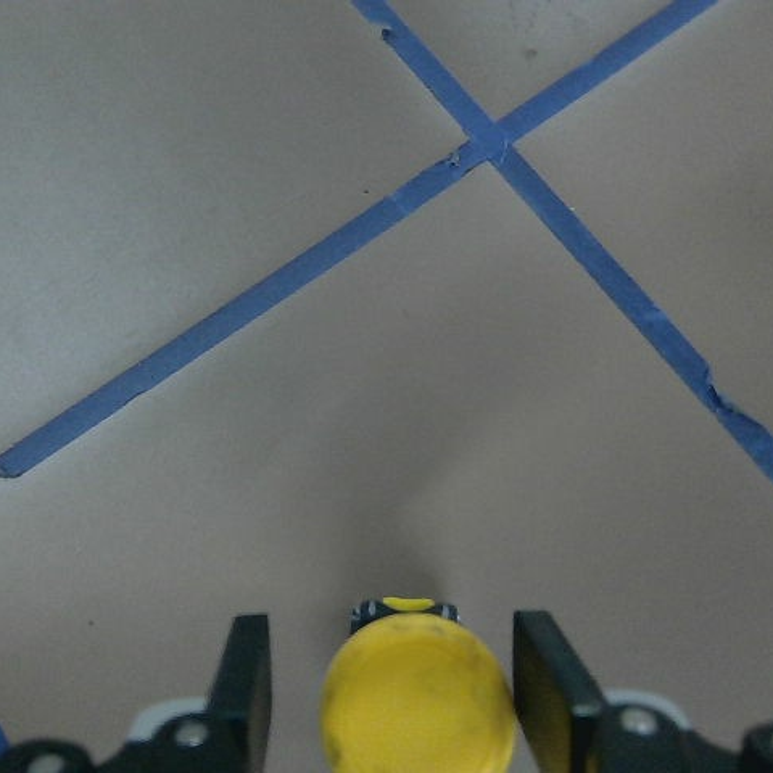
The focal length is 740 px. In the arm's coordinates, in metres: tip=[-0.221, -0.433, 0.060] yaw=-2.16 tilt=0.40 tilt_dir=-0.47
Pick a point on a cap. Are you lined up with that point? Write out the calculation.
Cap: at (417, 702)
Spot straight below the gripper: (391, 661)
Offset right in the image ≈ 0.004 m
Offset up in the image ≈ -0.007 m
Image right, in the arm's axes = (cos(yaw), sin(yaw)) = (cos(-2.16), sin(-2.16)) = (-0.556, -0.831)
Image up, in the arm's axes = (-sin(yaw), cos(yaw)) = (0.831, -0.556)
Move = offset right · image right + offset up · image up = 0.004 · (-0.556, -0.831) + (-0.007) · (0.831, -0.556) = (-0.008, 0.001) m
New position = tip + move = (-0.221, -0.433) + (-0.008, 0.001) = (-0.229, -0.432) m
Length of the move = √((-0.008)² + 0.001²) = 0.008 m
Lined up (within 0.02 m)? 0.008 < 0.02, so yes
